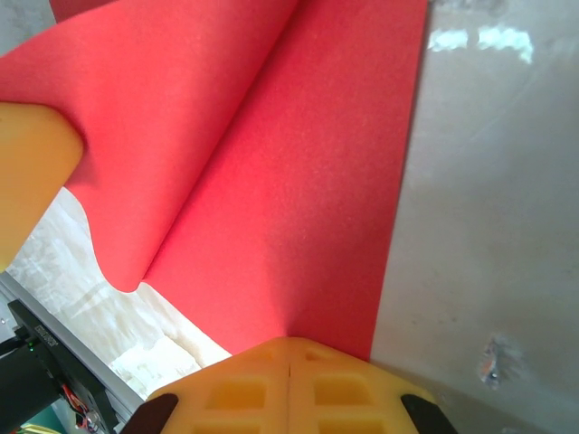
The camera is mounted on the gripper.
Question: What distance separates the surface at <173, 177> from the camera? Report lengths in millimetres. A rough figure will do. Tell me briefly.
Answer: It's 83mm away.

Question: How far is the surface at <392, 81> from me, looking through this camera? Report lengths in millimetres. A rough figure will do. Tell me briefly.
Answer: 49mm, roughly.

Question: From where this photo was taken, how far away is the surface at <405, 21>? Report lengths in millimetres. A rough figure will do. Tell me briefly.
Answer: The camera is 45mm from the surface at <405, 21>.

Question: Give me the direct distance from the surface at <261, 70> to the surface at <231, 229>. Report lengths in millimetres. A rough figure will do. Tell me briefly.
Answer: I get 40mm.

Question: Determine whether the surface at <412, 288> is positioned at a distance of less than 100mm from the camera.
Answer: Yes

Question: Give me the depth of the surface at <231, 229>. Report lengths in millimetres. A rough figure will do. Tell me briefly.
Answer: Its depth is about 88mm.

